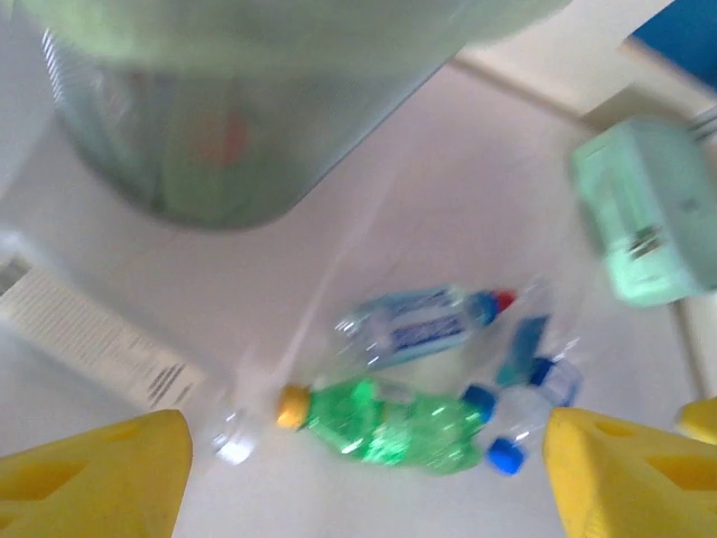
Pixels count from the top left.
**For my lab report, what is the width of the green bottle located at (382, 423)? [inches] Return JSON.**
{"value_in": 2.3}

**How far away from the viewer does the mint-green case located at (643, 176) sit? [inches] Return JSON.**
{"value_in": 22.1}

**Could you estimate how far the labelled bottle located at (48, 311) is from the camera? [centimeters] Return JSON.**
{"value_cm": 23.6}

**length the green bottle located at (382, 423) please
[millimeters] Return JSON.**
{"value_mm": 152}

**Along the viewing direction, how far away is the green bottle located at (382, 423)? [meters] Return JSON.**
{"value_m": 0.312}

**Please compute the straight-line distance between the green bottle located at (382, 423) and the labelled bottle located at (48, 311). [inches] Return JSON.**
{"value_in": 8.6}

